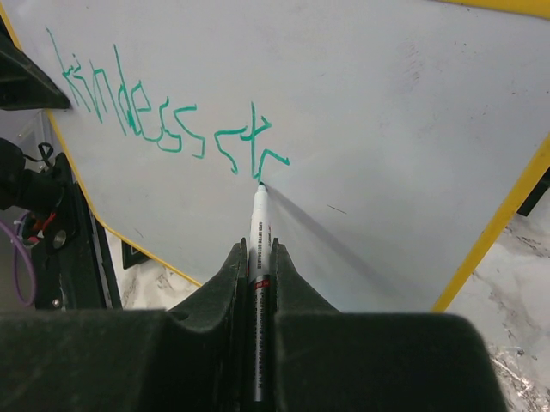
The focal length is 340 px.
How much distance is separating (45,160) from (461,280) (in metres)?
0.700

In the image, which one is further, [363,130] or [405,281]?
[405,281]

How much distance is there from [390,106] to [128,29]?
0.153 meters

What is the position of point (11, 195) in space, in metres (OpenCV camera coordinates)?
(-0.394, -0.019, 0.493)

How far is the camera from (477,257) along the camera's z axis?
15.1 centimetres

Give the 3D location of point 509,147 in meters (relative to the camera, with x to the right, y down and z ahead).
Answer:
(0.083, -0.022, 0.119)

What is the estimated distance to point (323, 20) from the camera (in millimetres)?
129

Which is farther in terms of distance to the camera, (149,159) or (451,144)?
(149,159)

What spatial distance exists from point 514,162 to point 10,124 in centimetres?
94.1

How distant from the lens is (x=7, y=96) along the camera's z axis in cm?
28.8

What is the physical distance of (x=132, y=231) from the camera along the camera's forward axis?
351 millimetres

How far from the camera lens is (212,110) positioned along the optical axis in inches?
7.45

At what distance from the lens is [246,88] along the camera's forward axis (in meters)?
0.168

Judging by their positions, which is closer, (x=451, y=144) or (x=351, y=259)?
(x=451, y=144)

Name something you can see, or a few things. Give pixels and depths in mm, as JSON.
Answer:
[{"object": "white marker", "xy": [260, 225], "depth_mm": 159}]

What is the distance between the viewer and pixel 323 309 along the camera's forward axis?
85 mm

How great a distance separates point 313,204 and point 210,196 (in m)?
0.085

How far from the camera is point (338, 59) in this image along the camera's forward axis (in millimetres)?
135
